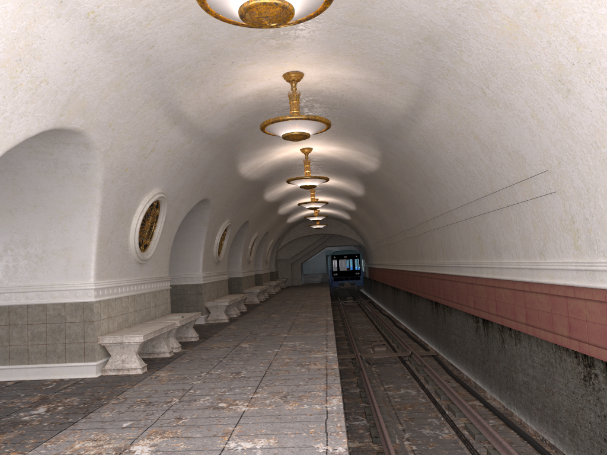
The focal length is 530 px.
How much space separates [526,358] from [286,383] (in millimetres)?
3434

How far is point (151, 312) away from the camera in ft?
29.7

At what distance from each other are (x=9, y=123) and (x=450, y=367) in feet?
31.5

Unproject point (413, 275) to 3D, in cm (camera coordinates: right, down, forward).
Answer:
(324, 142, 1548)

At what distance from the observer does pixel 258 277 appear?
2481 cm

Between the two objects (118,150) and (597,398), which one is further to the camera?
(118,150)

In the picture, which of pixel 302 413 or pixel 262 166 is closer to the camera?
pixel 302 413

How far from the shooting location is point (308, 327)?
434 inches

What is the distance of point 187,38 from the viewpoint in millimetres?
5599

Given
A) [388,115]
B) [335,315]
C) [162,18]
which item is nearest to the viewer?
[162,18]

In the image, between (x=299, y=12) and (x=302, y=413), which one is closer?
(x=299, y=12)

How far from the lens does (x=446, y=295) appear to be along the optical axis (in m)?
11.3

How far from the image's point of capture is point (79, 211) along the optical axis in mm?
6787

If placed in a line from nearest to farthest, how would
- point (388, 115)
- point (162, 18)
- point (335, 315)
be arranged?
1. point (162, 18)
2. point (388, 115)
3. point (335, 315)

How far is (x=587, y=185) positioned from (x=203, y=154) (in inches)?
248

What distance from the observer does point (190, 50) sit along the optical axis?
587cm

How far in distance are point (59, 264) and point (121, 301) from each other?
116 cm

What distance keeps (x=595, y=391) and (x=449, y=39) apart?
3829 mm

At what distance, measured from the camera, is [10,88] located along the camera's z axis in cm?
429

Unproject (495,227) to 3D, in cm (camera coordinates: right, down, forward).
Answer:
(278, 0, 763)

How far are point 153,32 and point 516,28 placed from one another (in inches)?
132

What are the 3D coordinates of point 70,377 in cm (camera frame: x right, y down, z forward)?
(-300, 193, 679)

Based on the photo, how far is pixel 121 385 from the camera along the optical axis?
6183 millimetres
